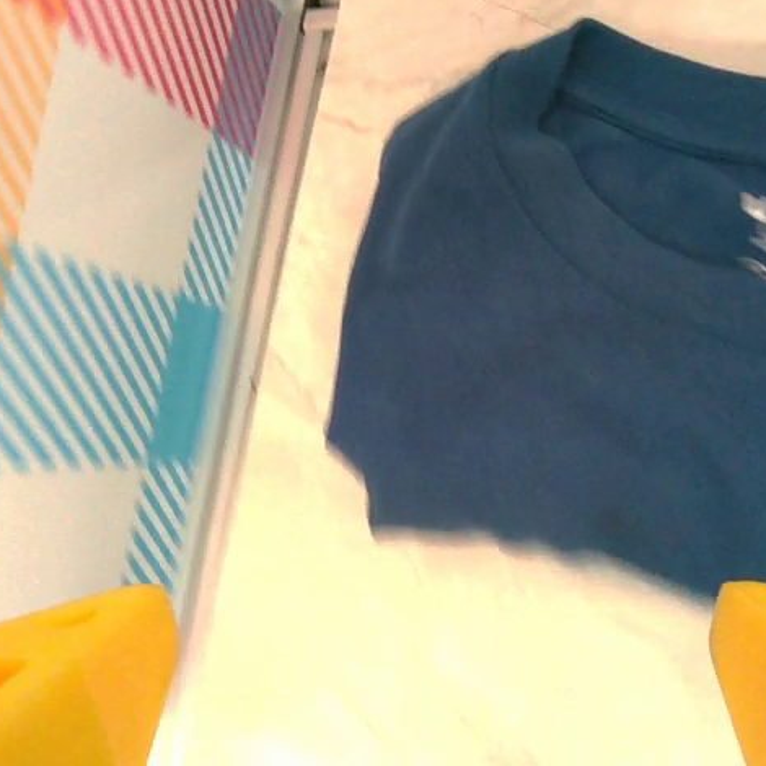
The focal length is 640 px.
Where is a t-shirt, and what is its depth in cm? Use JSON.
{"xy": [654, 326], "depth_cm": 18.1}
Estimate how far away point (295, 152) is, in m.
0.315
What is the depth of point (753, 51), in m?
0.225
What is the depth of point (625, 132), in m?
0.209
